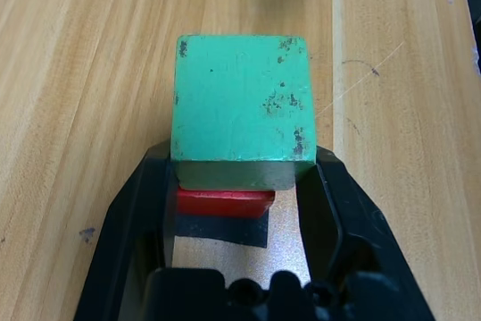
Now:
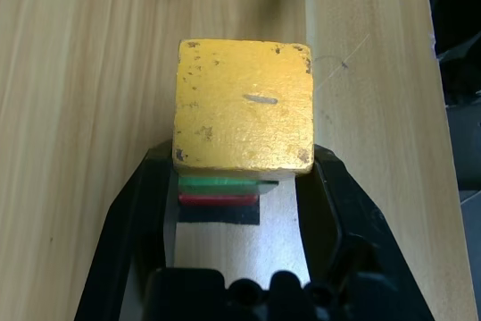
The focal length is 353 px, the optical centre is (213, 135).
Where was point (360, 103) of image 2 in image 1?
[393, 114]
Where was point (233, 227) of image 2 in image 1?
[233, 247]
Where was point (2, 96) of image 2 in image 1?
out of view
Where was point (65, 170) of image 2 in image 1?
[36, 158]
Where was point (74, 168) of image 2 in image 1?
[47, 157]
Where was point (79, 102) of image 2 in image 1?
[66, 83]
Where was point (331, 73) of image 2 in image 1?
[360, 79]
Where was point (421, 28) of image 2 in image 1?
[462, 41]
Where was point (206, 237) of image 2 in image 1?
[199, 257]
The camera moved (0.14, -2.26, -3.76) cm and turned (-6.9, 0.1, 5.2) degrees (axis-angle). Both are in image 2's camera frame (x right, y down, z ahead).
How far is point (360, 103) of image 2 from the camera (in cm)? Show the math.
In image 1: (393, 114)
Lens distortion: small
Without the rotation = (393, 114) rotated by (6.9, -0.1, -5.2) degrees = (391, 54)
Disparity in y = 54 - 103 = -49 px
Pixels from centre = 54 - 135 = -81 px
Depth = (focal length * move down - pixels from centre * move ahead) / disparity = (353 * (-2.26) - (-81) * (-3.76)) / (-49) = (-797.78 - 304.56) / (-49) = -1102.34 / (-49) = 22.5 cm
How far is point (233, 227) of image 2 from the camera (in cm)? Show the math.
In image 1: (233, 247)
Lens distortion: small
Without the rotation = (233, 247) rotated by (6.9, -0.1, -5.2) degrees = (240, 200)
Disparity in y = 200 - 227 = -27 px
Pixels from centre = 200 - 135 = 65 px
Depth = (focal length * move down - pixels from centre * move ahead) / disparity = (353 * (-2.26) - 65 * (-3.76)) / (-27) = (-797.78 - (-244.4)) / (-27) = -553.38 / (-27) = 20.5 cm
